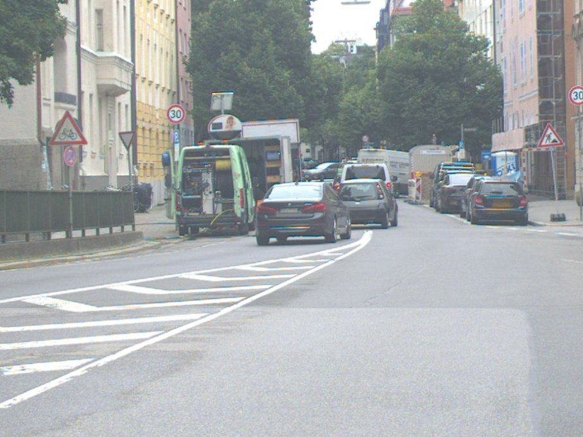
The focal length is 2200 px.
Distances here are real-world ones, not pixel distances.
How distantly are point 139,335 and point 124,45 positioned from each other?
5863 centimetres

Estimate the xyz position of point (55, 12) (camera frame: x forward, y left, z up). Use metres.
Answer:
(47.49, 5.08, 4.41)

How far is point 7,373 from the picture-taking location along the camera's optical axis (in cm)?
1694

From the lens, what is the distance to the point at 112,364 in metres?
17.7

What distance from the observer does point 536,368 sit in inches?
690

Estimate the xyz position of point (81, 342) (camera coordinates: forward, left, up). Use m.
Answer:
(20.01, 1.90, -1.12)

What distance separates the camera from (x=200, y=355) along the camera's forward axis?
18609 mm

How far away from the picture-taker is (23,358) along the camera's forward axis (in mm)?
18340

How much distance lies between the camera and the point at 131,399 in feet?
49.4

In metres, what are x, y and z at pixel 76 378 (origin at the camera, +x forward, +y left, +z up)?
(16.51, 1.60, -1.18)

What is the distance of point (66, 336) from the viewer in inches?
824

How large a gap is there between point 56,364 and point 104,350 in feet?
5.17

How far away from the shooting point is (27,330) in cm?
2195

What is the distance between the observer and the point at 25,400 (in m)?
14.9

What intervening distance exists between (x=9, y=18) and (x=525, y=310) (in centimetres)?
2338
